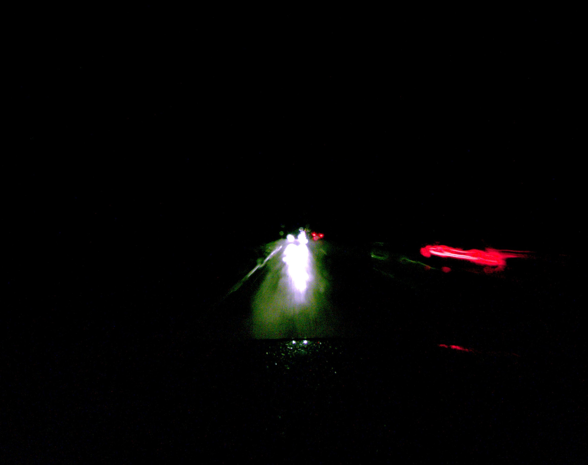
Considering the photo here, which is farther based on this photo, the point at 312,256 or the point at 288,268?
the point at 312,256

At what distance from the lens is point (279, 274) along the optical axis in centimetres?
839

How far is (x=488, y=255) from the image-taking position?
3.29 meters

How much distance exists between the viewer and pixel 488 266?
3.29 metres

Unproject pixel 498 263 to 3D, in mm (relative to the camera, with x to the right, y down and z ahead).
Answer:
(3138, 441, 3188)

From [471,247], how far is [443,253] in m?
0.68

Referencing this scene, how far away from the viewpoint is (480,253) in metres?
3.46

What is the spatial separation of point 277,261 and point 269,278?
14.3ft

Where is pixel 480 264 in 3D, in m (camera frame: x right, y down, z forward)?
(3.11, 0.50, 3.46)

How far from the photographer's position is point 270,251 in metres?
15.8

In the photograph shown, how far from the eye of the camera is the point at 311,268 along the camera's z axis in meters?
9.25

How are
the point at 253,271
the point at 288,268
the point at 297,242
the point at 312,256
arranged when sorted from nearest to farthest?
the point at 253,271
the point at 288,268
the point at 312,256
the point at 297,242

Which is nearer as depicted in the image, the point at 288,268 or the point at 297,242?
the point at 288,268

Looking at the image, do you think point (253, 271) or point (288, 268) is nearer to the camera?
point (253, 271)

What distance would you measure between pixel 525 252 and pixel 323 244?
2363 cm

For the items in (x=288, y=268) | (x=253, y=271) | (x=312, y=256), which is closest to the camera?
(x=253, y=271)

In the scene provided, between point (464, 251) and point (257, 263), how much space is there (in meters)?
7.92

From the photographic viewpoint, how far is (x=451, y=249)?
4098 mm

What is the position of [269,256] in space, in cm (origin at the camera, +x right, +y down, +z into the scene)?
(-164, 142, 1333)

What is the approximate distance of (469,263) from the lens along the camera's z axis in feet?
12.1

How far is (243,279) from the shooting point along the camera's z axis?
6.83 meters

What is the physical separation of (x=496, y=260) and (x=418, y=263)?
189cm

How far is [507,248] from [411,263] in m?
2.34
